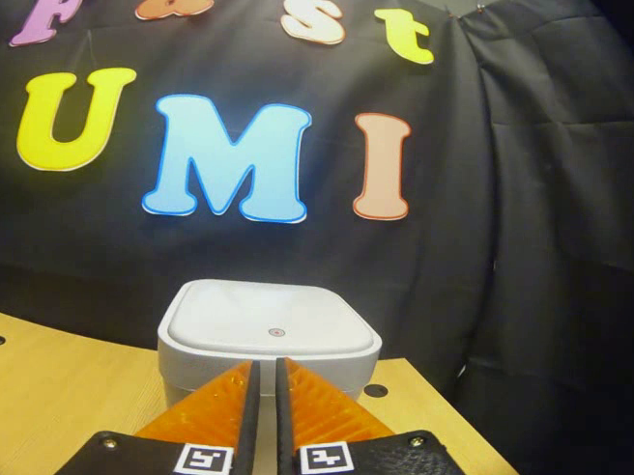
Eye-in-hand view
the spot at pixel (3,246) distance from lens:
17 inches
the spot at pixel (84,183) distance from lens:
20 inches
the spot at pixel (263,127) distance from lens:
24 inches
the spot at pixel (377,270) distance from lens:
29 inches
